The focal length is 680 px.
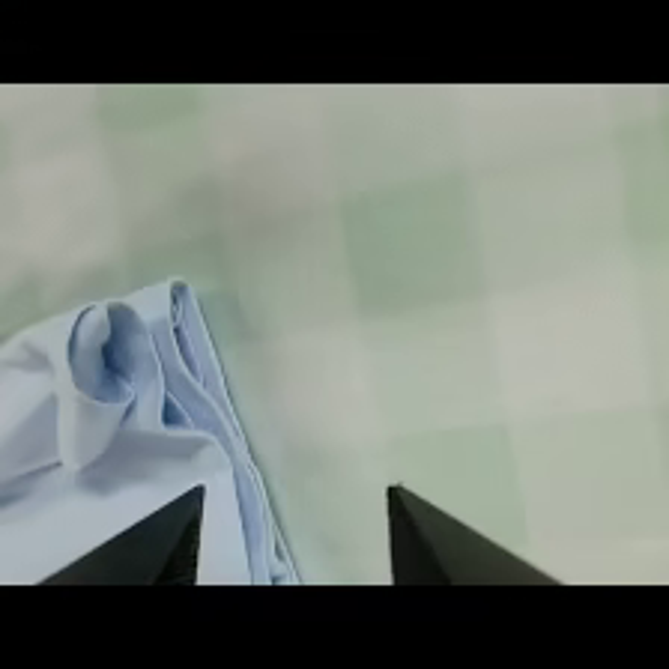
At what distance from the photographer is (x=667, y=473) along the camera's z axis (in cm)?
20.7

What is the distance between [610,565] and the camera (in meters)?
0.21

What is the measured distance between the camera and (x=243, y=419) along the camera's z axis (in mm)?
250

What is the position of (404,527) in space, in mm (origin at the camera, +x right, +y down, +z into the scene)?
(30, 40, 177)

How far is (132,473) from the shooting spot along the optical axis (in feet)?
0.86

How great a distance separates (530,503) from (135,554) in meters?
0.13

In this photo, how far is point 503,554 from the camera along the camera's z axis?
0.493 feet

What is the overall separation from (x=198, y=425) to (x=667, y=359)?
0.15 metres

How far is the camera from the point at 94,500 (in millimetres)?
267

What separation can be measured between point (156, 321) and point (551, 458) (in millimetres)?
143

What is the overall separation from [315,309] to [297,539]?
0.08m

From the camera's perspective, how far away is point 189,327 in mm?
252

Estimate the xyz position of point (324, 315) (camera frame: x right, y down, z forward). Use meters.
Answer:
(0.012, -0.020, 0.237)

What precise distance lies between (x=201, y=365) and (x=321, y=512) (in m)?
0.07

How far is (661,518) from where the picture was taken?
0.21 metres

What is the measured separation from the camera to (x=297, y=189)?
235 mm

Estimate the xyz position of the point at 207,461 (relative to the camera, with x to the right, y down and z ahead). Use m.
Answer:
(-0.030, 0.033, 0.252)
